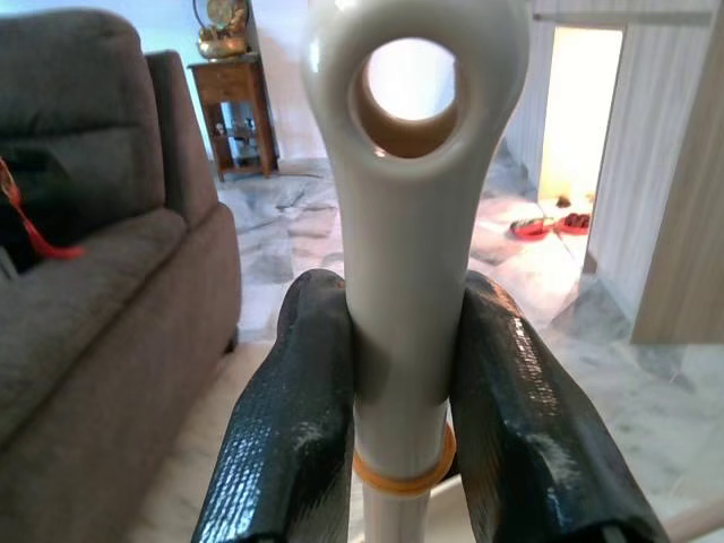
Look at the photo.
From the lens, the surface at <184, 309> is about 38.3 inches away.
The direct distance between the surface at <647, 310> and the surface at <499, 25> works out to 53.0 inches.
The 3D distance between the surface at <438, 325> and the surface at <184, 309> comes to 38.6 inches.
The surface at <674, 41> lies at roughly 40.3 inches from the camera.
